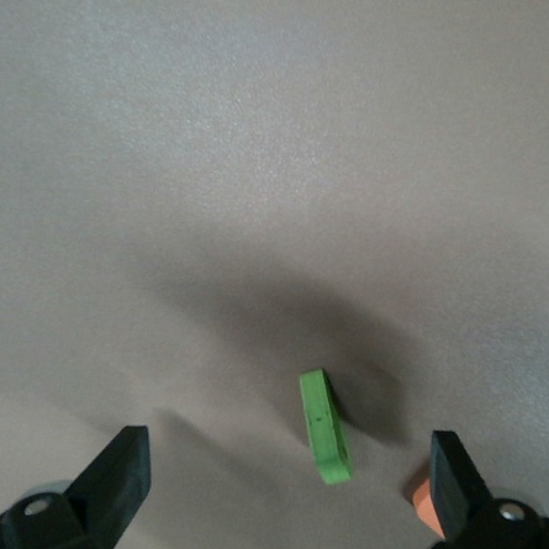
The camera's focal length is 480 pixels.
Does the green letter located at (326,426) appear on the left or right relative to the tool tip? Looks like right.
